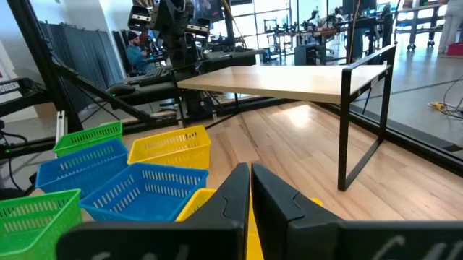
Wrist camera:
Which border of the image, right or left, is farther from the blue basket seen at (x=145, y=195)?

right

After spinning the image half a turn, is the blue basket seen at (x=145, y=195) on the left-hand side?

no

